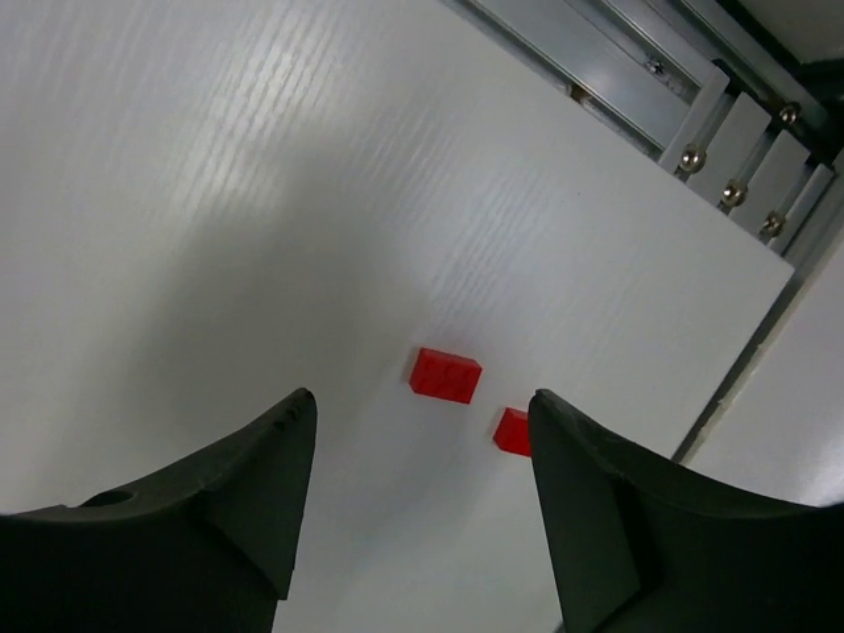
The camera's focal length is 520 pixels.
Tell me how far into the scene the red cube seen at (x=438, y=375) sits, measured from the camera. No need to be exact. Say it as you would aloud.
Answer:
Twenty centimetres
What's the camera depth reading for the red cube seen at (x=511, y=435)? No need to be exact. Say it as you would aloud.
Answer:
Twenty-one centimetres
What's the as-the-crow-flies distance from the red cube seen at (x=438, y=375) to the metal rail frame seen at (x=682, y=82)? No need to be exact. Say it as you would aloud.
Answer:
Sixteen centimetres
